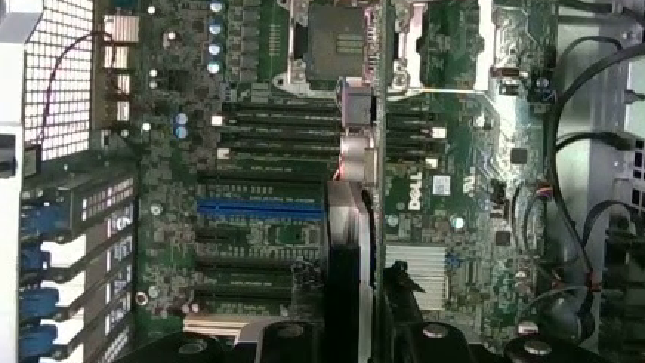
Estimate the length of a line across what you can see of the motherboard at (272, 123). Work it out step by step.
Real size: about 29.5 cm
Endpoints: (109, 120), (541, 129)
Size in the image = sqrt((541 - 109)^2 + (129 - 120)^2) = 432 px
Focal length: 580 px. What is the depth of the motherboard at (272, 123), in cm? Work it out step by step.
Depth = focal length * real size / size in the image = 580 * 29.5 / 432 = 39.6 cm
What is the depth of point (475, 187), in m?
0.404
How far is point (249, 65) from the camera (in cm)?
39.8
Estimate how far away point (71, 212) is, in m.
0.298
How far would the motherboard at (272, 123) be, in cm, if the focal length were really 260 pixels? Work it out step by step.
Depth = focal length * real size / size in the image = 260 * 29.5 / 432 = 17.8 cm
